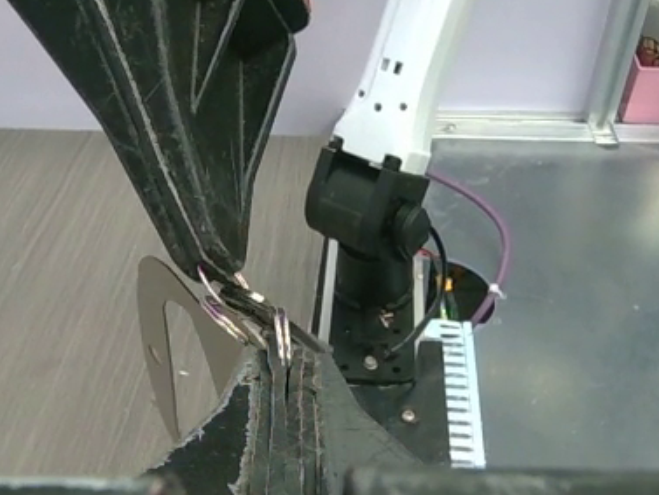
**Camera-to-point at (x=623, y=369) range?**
54.0 centimeters.

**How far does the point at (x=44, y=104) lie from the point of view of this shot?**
84.1 centimeters.

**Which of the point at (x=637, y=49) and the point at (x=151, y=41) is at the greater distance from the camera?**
The point at (x=637, y=49).

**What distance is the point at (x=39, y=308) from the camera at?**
60.0 centimeters.

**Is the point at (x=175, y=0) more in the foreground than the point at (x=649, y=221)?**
Yes.

